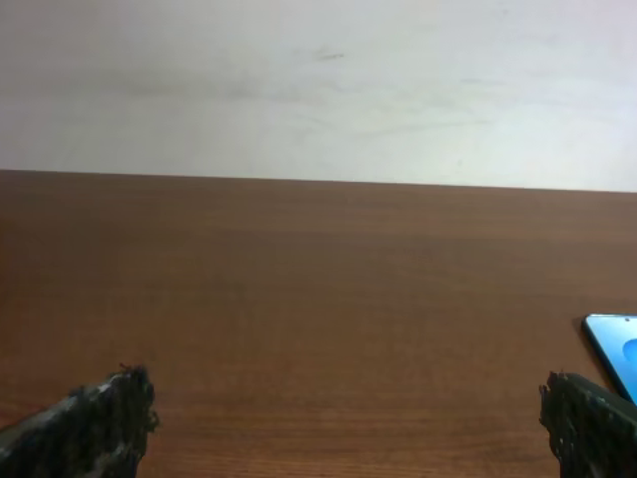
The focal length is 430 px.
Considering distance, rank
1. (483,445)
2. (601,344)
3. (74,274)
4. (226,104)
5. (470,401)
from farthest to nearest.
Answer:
1. (226,104)
2. (74,274)
3. (601,344)
4. (470,401)
5. (483,445)

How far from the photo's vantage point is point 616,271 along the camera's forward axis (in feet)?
1.381

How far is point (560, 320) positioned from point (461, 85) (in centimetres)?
32.8

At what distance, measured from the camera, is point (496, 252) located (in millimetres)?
457

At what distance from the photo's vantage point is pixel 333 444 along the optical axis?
269mm

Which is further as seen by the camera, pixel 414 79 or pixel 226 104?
pixel 226 104

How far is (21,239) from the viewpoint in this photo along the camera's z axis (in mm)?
503

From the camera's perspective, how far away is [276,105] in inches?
23.06

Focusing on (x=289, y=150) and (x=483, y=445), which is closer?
(x=483, y=445)

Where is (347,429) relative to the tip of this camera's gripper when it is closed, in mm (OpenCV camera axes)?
(12, 90, 183)

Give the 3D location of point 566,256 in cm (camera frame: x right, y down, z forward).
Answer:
(27.1, 2.0, 44.8)

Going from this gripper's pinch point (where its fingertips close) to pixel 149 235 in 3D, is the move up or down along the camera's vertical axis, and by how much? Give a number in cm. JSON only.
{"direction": "up", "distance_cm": 3.8}

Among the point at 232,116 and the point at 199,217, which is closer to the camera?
the point at 199,217

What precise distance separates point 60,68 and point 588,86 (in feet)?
2.266

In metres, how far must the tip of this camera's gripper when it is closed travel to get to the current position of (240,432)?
0.213

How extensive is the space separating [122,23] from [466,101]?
0.446 meters

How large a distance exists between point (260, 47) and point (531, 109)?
0.361m

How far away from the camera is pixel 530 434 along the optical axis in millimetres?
267

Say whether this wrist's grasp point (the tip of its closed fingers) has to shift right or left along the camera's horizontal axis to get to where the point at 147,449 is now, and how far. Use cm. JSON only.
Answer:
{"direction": "left", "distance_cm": 11.1}

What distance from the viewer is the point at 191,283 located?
16.63 inches

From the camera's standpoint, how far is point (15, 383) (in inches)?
12.75

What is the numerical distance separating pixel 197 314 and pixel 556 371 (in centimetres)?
29.6

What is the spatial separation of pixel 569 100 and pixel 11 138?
0.780 m

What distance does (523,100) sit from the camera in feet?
1.780

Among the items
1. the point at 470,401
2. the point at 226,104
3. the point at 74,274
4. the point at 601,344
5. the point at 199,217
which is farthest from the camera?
the point at 226,104

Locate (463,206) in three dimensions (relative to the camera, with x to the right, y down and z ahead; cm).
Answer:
(19.2, -4.3, 55.4)

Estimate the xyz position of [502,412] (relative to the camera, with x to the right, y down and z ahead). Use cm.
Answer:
(12.6, 11.8, 28.3)
